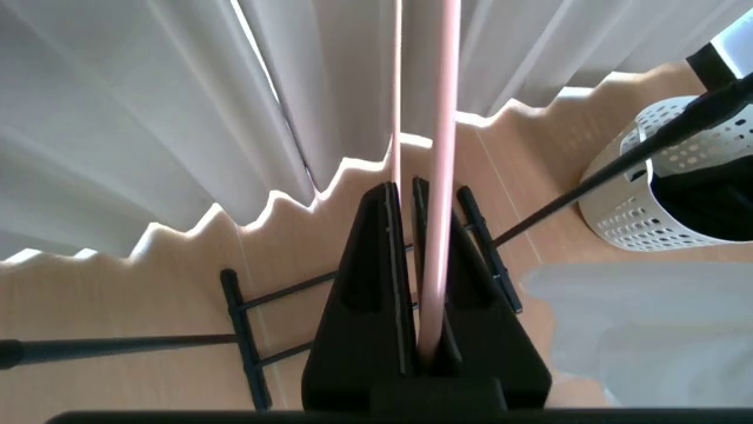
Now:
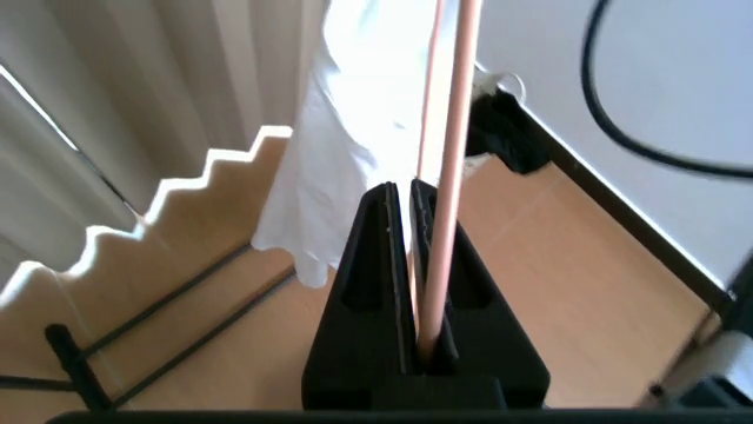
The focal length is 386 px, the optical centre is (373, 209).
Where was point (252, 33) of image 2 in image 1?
[492, 26]
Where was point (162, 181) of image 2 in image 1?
[344, 159]
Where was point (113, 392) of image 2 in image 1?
[263, 350]
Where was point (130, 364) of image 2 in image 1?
[280, 329]
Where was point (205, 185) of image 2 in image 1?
[380, 169]
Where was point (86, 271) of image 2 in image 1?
[260, 229]
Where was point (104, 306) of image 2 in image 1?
[269, 266]
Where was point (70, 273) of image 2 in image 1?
[246, 228]
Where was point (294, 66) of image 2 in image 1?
[521, 67]
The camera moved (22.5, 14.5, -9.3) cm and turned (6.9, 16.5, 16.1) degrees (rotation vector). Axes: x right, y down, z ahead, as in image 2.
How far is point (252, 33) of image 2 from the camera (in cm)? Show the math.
Same point in image 1: (492, 26)
Lens distortion: small
Corrected for the turn = (492, 26) rotated by (-6.9, -16.5, -16.1) degrees = (331, 75)
Parallax in x = 331 − 252 = 79 px
Pixels from centre = 331 − 373 = -42 px
Depth = (focal length × move right − pixels from centre × move ahead) ÷ parallax = (386 × 22.5 − (-42) × (-9.3)) ÷ 79 = (8685 − 390.6) ÷ 79 = 8294.4 ÷ 79 = 105.0 cm
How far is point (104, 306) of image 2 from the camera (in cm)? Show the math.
Same point in image 1: (269, 266)
Lens distortion: small
Corrected for the turn = (269, 266) rotated by (-6.9, -16.5, -16.1) degrees = (163, 373)
Parallax in y = 373 − 306 = 67 px
Pixels from centre = 373 − 209 = 164 px
Depth = (focal length × move down − pixels from centre × move ahead) ÷ parallax = (386 × 14.5 − 164 × (-9.3)) ÷ 67 = (5597 − (-1525.2)) ÷ 67 = 7122.2 ÷ 67 = 106.3 cm
